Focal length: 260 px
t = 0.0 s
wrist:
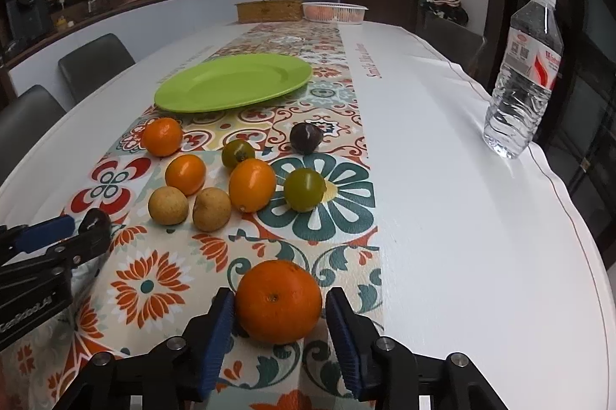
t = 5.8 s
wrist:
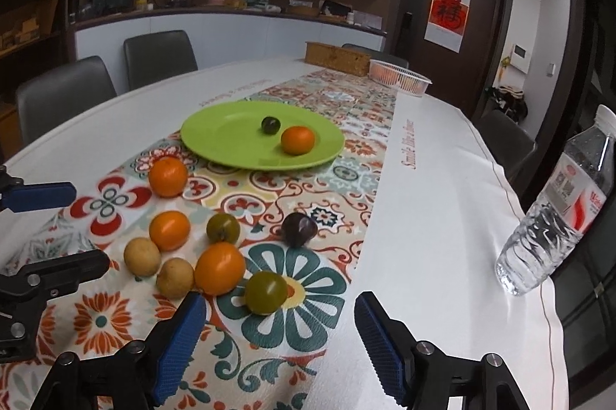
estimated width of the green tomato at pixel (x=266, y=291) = 3.0 cm
